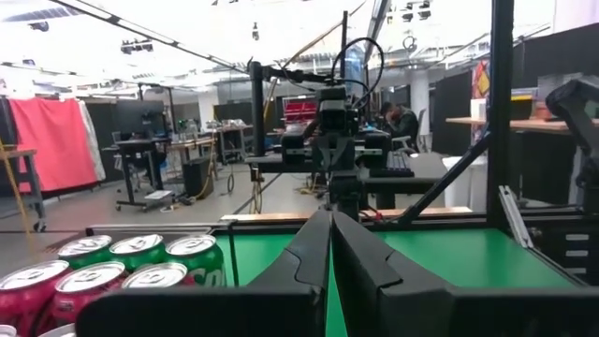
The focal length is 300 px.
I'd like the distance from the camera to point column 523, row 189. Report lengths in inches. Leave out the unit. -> 124.9
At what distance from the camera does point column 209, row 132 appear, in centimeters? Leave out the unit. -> 546.5
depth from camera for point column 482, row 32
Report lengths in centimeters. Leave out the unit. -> 484.7
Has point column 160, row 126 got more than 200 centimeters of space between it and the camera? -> yes
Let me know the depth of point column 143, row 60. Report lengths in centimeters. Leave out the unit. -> 511.8
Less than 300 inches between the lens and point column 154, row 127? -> yes
